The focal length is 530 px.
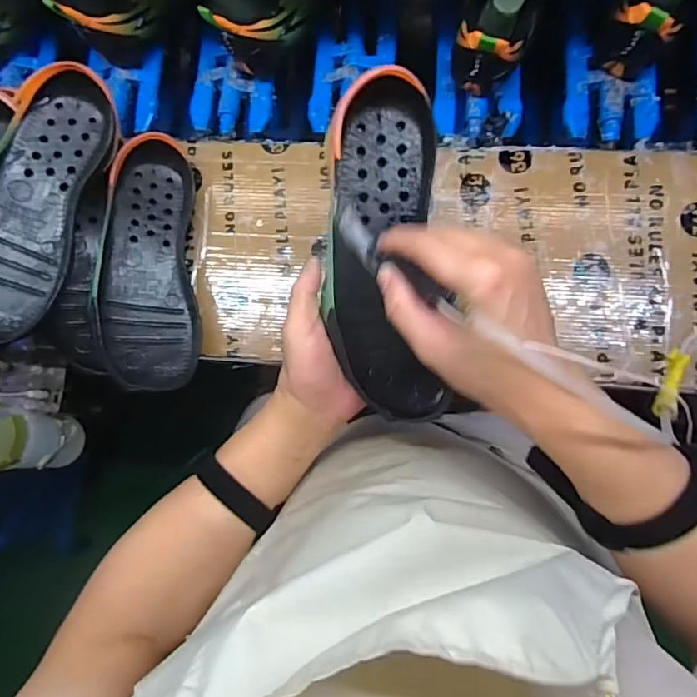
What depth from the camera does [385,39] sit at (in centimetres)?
60.3

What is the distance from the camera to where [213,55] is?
61.9 cm

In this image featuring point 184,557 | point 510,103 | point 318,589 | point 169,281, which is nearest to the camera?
point 318,589

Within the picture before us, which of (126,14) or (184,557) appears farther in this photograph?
(126,14)

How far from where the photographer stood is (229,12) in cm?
52.2

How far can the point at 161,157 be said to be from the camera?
1.760ft

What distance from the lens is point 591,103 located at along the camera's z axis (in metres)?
0.57

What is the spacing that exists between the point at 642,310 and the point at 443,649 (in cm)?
41.1

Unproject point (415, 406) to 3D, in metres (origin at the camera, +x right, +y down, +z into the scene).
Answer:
(0.053, 0.045, 0.412)

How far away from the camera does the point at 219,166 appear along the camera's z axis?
0.56 m

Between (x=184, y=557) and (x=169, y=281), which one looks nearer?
(x=184, y=557)

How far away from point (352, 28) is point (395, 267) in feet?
1.41

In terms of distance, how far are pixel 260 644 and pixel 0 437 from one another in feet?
1.48

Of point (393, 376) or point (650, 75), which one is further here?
point (650, 75)

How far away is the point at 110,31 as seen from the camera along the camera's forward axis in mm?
566

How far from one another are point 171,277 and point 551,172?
39.7 cm

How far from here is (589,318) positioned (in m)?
0.51

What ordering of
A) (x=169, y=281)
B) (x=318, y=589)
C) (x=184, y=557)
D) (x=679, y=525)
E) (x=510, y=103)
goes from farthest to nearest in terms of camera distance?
(x=510, y=103) > (x=169, y=281) > (x=184, y=557) > (x=679, y=525) > (x=318, y=589)

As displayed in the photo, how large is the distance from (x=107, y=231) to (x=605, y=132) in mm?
526

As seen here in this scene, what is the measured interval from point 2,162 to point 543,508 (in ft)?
1.78

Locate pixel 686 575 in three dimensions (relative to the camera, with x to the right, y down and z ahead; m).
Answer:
(0.216, 0.145, 0.340)

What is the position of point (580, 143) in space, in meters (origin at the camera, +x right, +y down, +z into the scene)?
(0.253, -0.223, 0.567)

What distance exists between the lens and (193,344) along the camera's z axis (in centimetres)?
51.3
